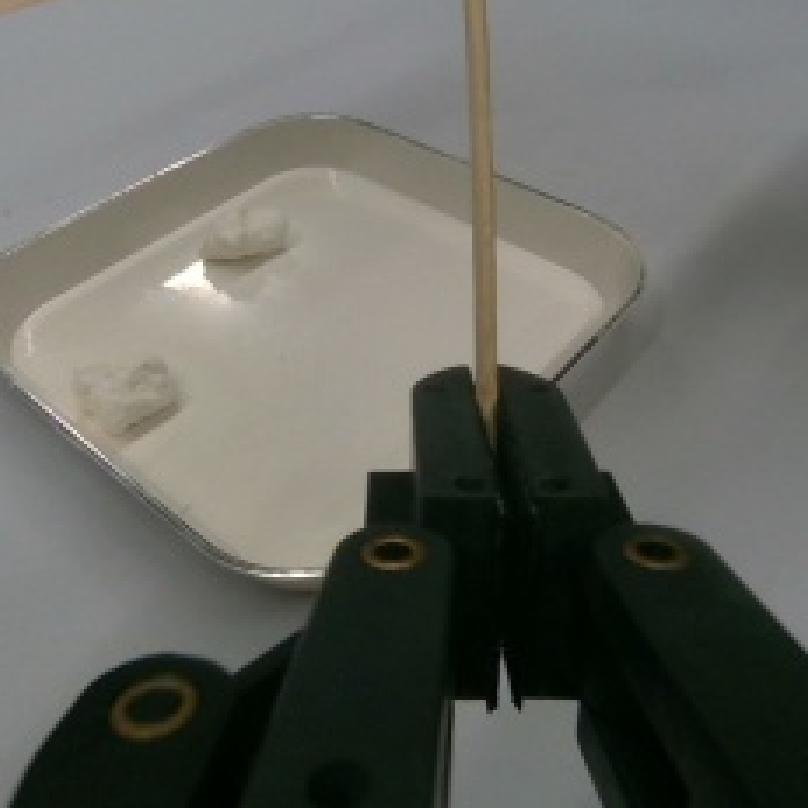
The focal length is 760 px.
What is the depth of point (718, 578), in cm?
6.7
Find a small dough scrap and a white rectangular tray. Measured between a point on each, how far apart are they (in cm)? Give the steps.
Small dough scrap: at (127, 393), depth: about 18.7 cm
White rectangular tray: at (295, 337), depth: about 21.6 cm
Gap across the image: about 4.0 cm
Depth gap = 21.6 - 18.7 = 2.9 cm
Distance = sqrt(gap across the image^2 + depth gap^2) = sqrt(4.0^2 + 2.9^2) = 4.9 cm
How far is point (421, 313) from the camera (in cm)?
22.3
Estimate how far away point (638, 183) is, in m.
0.277
